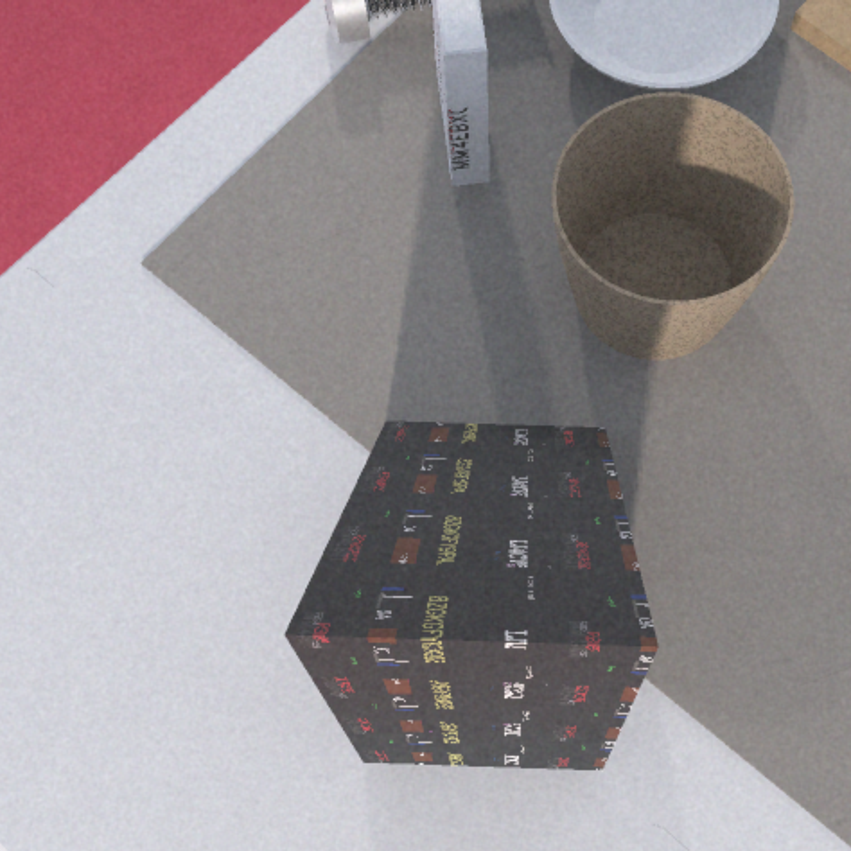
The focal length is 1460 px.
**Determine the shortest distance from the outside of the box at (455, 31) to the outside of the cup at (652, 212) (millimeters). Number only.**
32

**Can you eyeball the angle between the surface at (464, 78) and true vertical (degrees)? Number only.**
0

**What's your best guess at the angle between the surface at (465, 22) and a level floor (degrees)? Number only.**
0

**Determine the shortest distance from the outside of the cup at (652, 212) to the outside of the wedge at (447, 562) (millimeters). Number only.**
26

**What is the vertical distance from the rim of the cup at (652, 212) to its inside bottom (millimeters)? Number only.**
57

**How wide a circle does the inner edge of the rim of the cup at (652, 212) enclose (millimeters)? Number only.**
69

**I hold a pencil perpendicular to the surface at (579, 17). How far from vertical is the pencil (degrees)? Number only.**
41

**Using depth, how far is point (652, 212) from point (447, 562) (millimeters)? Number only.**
209

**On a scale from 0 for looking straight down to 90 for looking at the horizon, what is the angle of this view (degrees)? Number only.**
21

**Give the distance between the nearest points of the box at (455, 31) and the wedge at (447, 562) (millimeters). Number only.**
87

